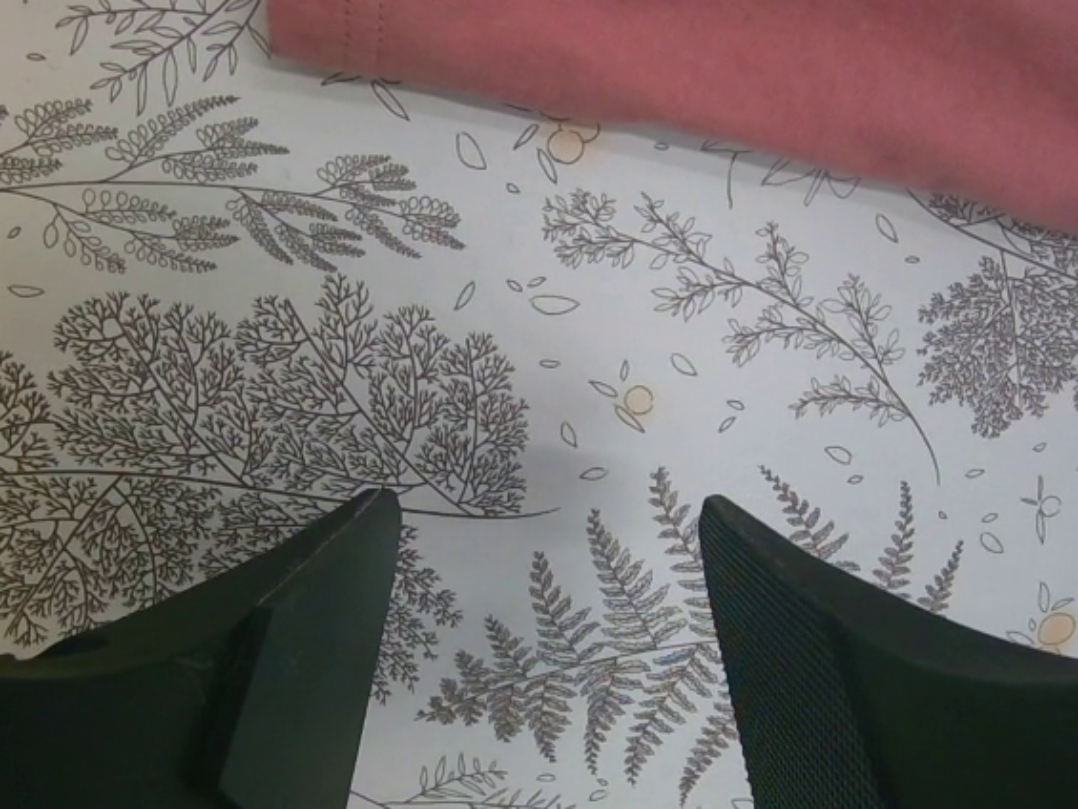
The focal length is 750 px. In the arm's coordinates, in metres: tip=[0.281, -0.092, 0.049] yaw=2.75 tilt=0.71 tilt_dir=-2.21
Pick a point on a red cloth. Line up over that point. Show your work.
Red cloth: pixel (1008, 81)
Where the gripper would land: (514, 467)
Gap right in the image ≈ 0.107 m
Gap up in the image ≈ 0.090 m
Image right, in the arm's axes = (cos(yaw), sin(yaw)) = (cos(2.75), sin(2.75)) = (-0.924, 0.382)
Image up, in the arm's axes = (-sin(yaw), cos(yaw)) = (-0.382, -0.924)
Move = gap right · image right + gap up · image up = 0.107 · (-0.924, 0.382) + 0.090 · (-0.382, -0.924) = (-0.133, -0.042) m
Target = tip + move = (0.281, -0.092) + (-0.133, -0.042) = (0.148, -0.134) m
Length of the move = √((-0.133)² + (-0.042)²) = 0.139 m
Lined up to begin with (within 0.02 m)? 0.139 ≥ 0.02, so no
